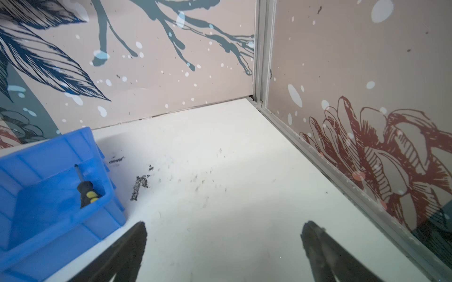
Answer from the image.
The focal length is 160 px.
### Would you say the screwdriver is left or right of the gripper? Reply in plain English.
Pretty sure it's left.

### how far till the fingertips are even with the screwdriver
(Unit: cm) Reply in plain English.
Approx. 10.2 cm.

